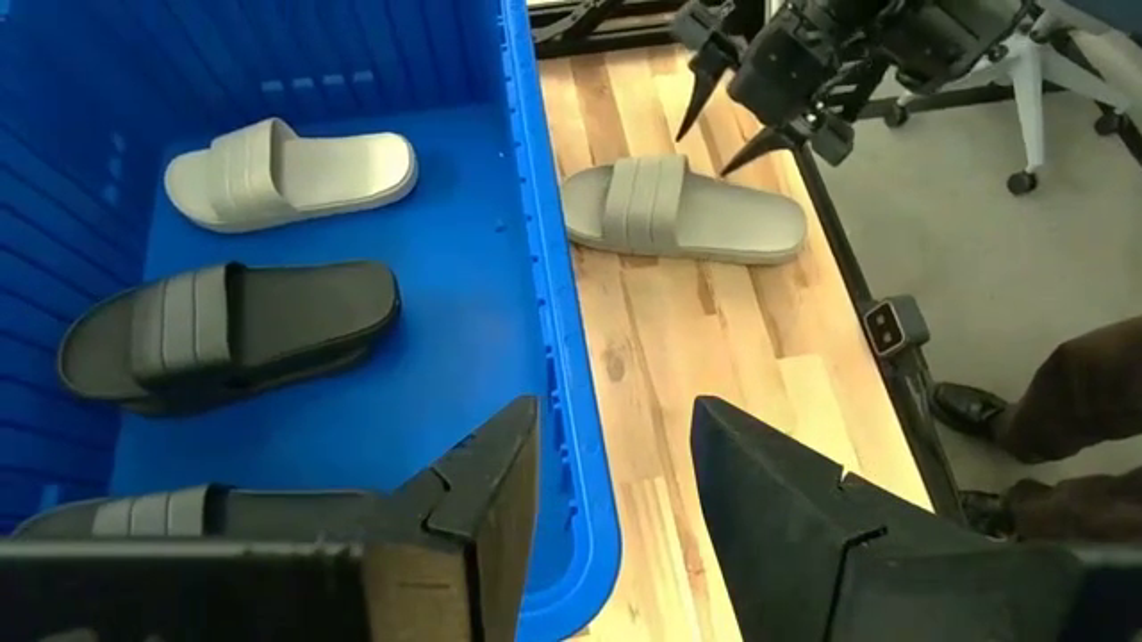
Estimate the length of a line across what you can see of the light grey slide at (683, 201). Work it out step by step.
Actual size ≈ 9.3 cm
Opposite edges: (679, 256), (687, 164)
Size in pixels = √((687 − 679)² + (256 − 164)²) = 92 px
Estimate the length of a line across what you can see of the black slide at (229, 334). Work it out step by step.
Actual size ≈ 11.8 cm
Opposite edges: (210, 267), (247, 396)
Size in pixels = √((247 − 210)² + (396 − 267)²) = 134 px
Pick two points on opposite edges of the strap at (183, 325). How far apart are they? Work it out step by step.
Actual size ≈ 7.3 cm
Opposite edges: (132, 325), (227, 325)
Size in pixels = 227 − 132 = 95 px
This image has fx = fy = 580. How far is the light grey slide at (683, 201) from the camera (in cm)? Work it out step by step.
Distance = focal length × actual size / size in pixels = 580 × 9.3 / 92 = 58.6 cm
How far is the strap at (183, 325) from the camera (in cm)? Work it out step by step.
Distance = focal length × actual size / size in pixels = 580 × 7.3 / 95 = 44.6 cm
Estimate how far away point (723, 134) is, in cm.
66.1
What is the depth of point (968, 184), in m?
1.646
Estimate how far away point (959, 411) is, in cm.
132.9
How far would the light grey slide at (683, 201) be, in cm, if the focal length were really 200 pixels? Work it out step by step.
Distance = focal length × actual size / size in pixels = 200 × 9.3 / 92 = 20.2 cm
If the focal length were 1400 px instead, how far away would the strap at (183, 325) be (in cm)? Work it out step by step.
Distance = focal length × actual size / size in pixels = 1400 × 7.3 / 95 = 107.6 cm
